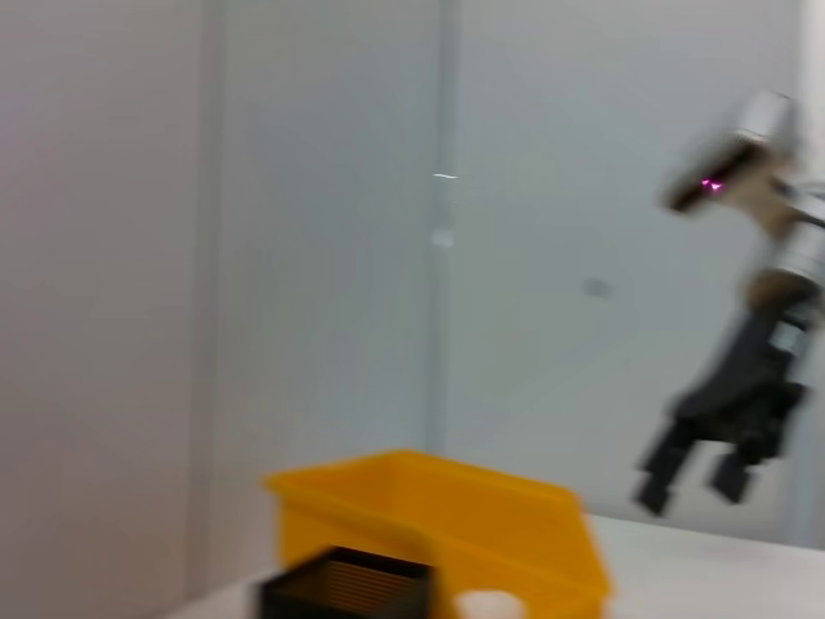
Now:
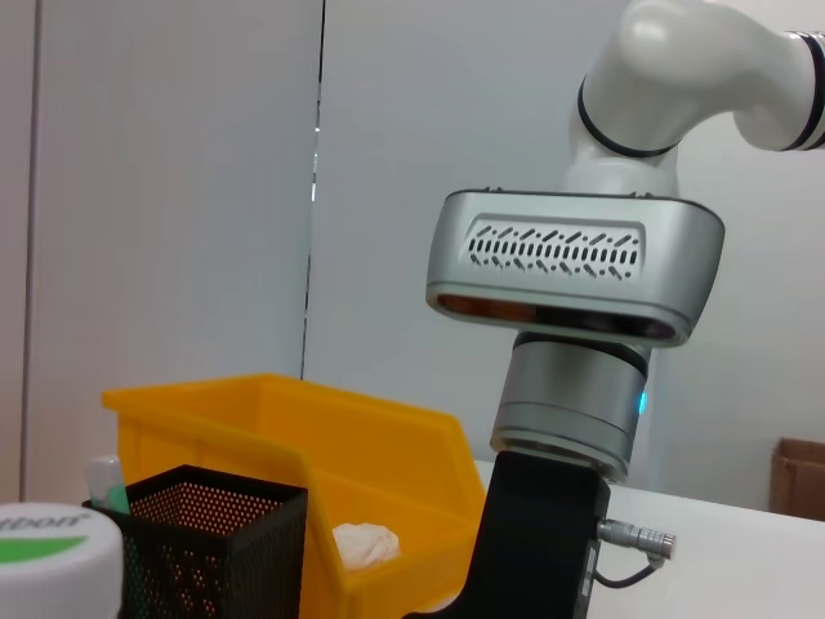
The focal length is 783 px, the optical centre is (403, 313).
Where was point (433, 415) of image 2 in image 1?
[550, 489]
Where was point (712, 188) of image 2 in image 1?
out of view
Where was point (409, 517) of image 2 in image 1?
[534, 584]
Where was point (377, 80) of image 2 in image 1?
[484, 162]
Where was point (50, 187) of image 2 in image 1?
[211, 301]
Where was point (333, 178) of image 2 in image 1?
[449, 254]
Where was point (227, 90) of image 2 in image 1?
[350, 192]
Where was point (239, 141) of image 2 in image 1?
[363, 234]
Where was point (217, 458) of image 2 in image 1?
[359, 536]
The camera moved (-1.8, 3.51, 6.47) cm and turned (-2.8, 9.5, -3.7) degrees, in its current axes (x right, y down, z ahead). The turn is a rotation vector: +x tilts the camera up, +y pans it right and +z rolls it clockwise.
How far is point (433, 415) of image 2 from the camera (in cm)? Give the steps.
Match in image 1: (550, 489)
Lens distortion: small
Without the rotation = (550, 489) rotated by (2.8, -9.5, 3.7) degrees = (408, 451)
Parallax in y = 451 - 415 = 36 px
Pixels from centre = 451 - 313 = 138 px
Depth = (focal length × move down - pixels from centre × move ahead) / parallax = (783 × 3.51 - 138 × 6.47) / 36 = (2748.33 - 892.86) / 36 = 1855.47 / 36 = 51.5 cm
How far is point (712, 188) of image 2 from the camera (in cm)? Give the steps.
Match in image 1: out of view, so can't triangulate
Depth by eye ≈ 225.8 cm
